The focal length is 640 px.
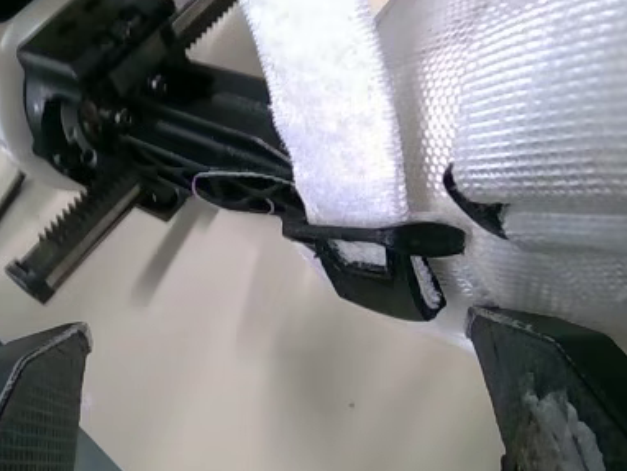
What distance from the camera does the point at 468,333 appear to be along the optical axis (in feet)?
0.386

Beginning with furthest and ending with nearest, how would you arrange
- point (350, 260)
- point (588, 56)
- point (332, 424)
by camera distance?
point (332, 424), point (350, 260), point (588, 56)

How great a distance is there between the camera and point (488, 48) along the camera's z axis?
0.279 feet

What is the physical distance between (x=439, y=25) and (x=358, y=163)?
0.023m

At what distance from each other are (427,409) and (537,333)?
67mm

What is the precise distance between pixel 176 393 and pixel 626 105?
153 mm

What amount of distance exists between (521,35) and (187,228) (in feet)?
0.530

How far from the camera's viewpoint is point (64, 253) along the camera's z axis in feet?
0.537

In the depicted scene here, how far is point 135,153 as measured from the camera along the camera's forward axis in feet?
0.552

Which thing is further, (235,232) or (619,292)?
(235,232)

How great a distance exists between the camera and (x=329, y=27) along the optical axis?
0.276 ft

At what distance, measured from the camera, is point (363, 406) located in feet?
0.502

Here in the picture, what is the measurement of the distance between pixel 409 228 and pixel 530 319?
21 millimetres

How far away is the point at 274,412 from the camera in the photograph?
0.165m

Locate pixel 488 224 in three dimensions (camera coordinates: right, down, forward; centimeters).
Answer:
(2.3, -0.1, 9.0)

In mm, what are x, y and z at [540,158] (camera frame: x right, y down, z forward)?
(25, -9, 76)

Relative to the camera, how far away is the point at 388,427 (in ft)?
0.481

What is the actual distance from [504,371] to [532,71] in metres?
0.041

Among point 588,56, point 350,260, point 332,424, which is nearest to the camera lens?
point 588,56

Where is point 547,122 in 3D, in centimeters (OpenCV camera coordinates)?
(2.6, -1.2, 7.5)

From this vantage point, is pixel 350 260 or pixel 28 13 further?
pixel 28 13

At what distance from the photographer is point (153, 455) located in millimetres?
181

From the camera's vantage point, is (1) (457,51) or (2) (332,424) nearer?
(1) (457,51)
